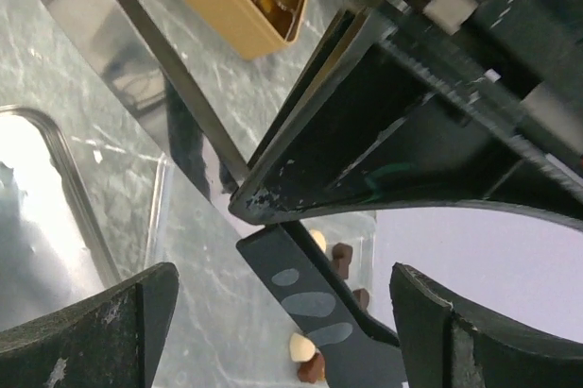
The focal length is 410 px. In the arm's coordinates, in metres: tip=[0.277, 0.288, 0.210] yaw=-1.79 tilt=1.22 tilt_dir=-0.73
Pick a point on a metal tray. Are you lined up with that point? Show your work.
Metal tray: pixel (0, 254)
Going straight down, the gripper lands at: (48, 268)
Error right in the image: about -0.028 m
Error up in the image: about 0.009 m
Image right, in the arm's axes = (cos(yaw), sin(yaw)) = (cos(-1.79), sin(-1.79)) = (-0.217, -0.976)
Image up, in the arm's axes = (-sin(yaw), cos(yaw)) = (0.976, -0.217)
Move = error right * image right + error up * image up = -0.028 * (-0.217, -0.976) + 0.009 * (0.976, -0.217) = (0.015, 0.025) m
Target = tip + move = (0.277, 0.288) + (0.015, 0.025) = (0.292, 0.313) m
Length of the move = sqrt(0.015^2 + 0.025^2) = 0.029 m
Lined up (within 0.02 m)? 0.029 >= 0.02, so no
